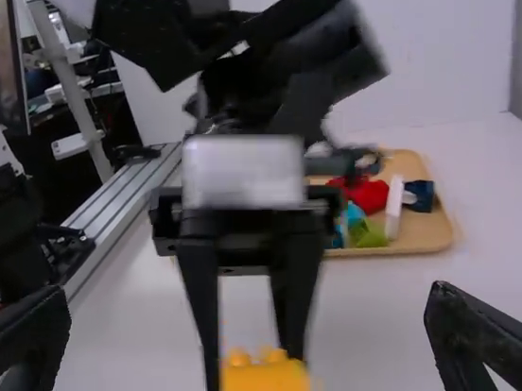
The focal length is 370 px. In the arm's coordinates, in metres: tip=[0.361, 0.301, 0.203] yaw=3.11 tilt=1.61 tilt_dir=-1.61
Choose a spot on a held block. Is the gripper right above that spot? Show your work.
Held block: pixel (266, 375)
Where the gripper would land: below the picture
Error right in the picture ≈ -0.005 m
Error up in the picture ≈ 0.022 m
Picture right, in the arm's axes = (cos(yaw), sin(yaw)) = (cos(3.11), sin(3.11)) = (-1.000, 0.032)
Picture up, in the arm's axes = (-sin(yaw), cos(yaw)) = (-0.032, -1.000)
Move = error right × picture right + error up × picture up = -0.005 × (-1.000, 0.032) + 0.022 × (-0.032, -1.000) = (0.004, -0.022) m
Target = tip + move = (0.361, 0.301) + (0.004, -0.022) = (0.365, 0.279) m
Length of the move = √(0.004² + (-0.022)²) = 0.022 m
Lined up (within 0.02 m)? 0.022 ≥ 0.02, so no
